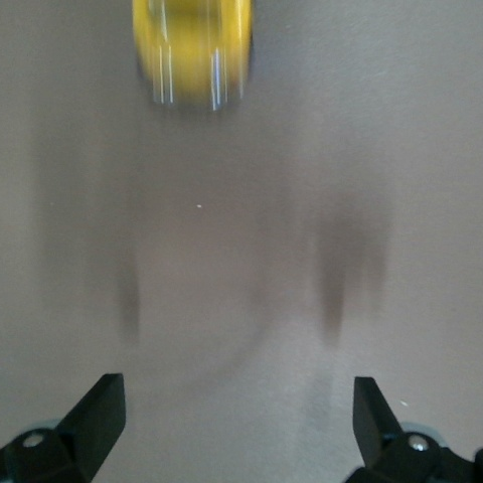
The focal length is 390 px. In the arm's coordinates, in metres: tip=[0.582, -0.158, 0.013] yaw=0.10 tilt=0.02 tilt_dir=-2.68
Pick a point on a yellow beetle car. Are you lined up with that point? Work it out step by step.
Yellow beetle car: pixel (192, 42)
Spot straight below the gripper: (244, 371)
Error right in the image ~ -0.017 m
Error up in the image ~ 0.138 m
Image right, in the arm's axes = (cos(yaw), sin(yaw)) = (cos(0.10), sin(0.10)) = (0.995, 0.100)
Image up, in the arm's axes = (-sin(yaw), cos(yaw)) = (-0.100, 0.995)
Move = error right * image right + error up * image up = -0.017 * (0.995, 0.100) + 0.138 * (-0.100, 0.995) = (-0.031, 0.136) m
Goal = tip + move = (0.582, -0.158) + (-0.031, 0.136) = (0.551, -0.022) m
Distance to move = sqrt((-0.031)**2 + 0.136**2) = 0.139 m
Lined up (within 0.02 m)? 0.139 >= 0.02, so no
